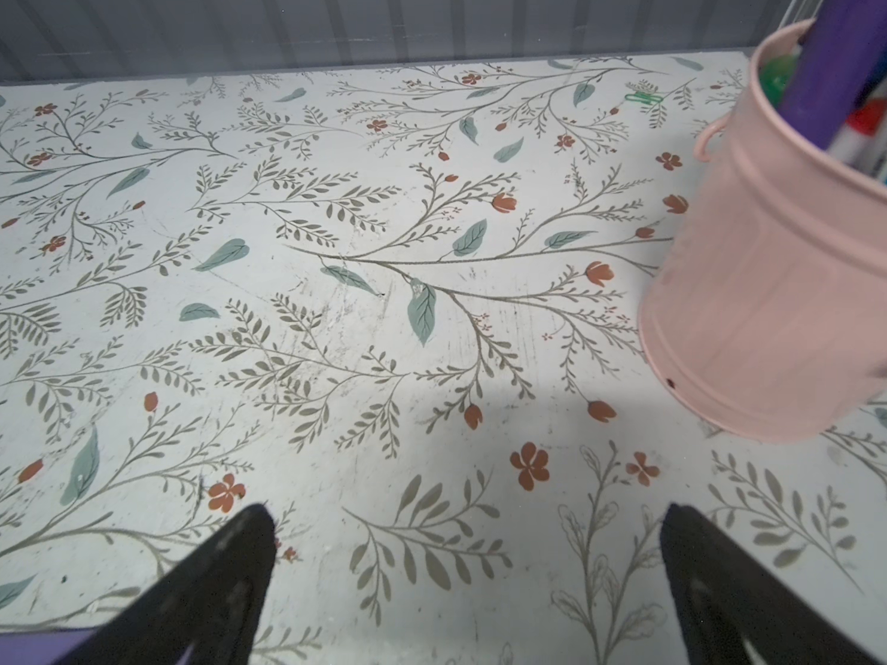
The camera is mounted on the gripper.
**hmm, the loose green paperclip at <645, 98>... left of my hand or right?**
right

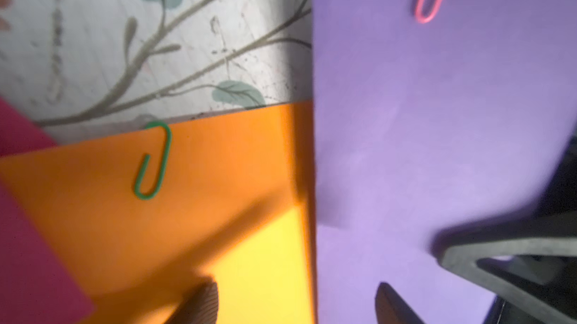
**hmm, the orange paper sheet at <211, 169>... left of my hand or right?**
left

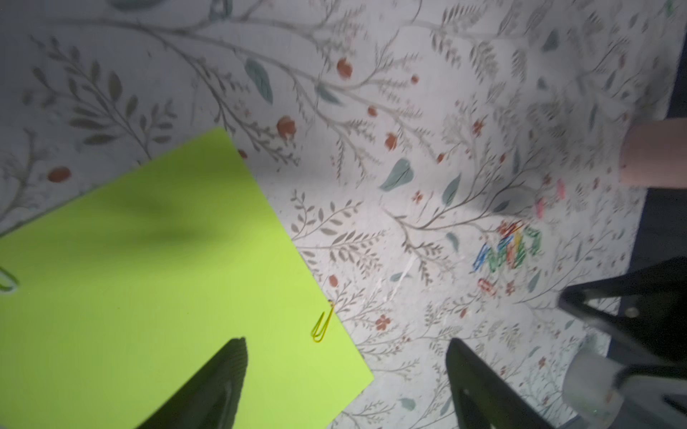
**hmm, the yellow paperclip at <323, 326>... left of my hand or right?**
left

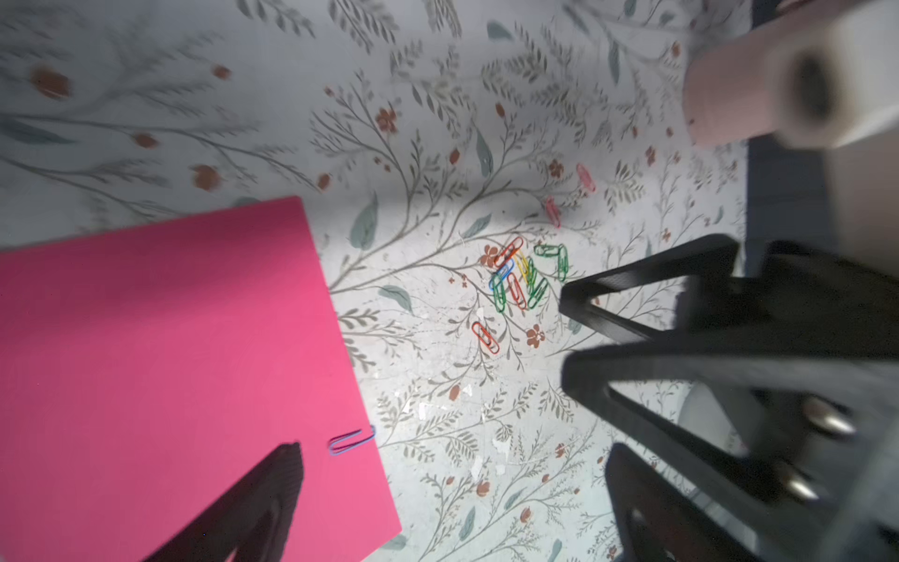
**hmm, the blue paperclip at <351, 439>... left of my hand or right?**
left

